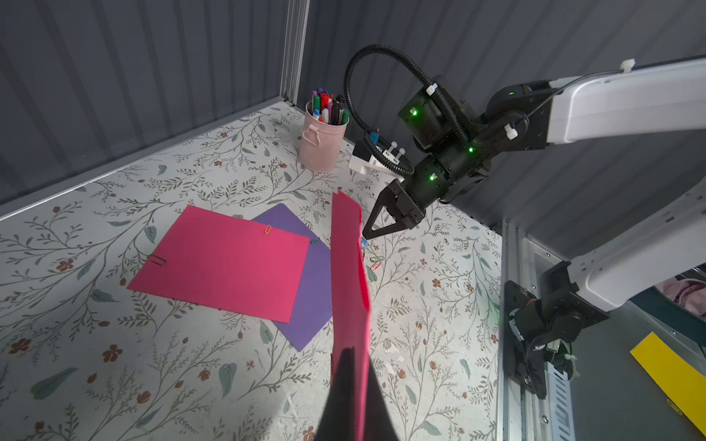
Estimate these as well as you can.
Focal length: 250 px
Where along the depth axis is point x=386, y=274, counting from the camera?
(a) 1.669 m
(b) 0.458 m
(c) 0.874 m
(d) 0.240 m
(b) 0.458 m
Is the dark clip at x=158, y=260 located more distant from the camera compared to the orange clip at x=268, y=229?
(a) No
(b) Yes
(a) No
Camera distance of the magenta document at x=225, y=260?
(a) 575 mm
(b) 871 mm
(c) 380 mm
(c) 380 mm
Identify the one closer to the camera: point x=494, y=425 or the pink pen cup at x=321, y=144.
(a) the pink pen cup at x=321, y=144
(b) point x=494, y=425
(b) point x=494, y=425
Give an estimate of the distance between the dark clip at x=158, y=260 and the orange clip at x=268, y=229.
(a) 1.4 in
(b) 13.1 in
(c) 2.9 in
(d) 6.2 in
(d) 6.2 in
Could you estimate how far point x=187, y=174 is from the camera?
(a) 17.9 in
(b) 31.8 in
(a) 17.9 in
